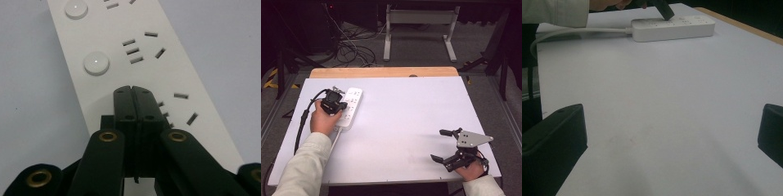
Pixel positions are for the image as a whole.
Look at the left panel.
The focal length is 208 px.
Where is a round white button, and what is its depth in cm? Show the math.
Position in the image: (97, 62)
Edge pixels: (83, 63), (108, 63)
Size in the image = 108 - 83 = 25 px
Real size: about 1.5 cm
Depth = focal length * real size / size in the image = 208 * 1.5 / 25 = 12.5 cm
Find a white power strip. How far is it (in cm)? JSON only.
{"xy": [143, 61], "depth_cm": 12.2}
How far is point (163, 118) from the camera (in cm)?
8.1
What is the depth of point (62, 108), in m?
0.146
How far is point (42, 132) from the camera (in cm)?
14.2
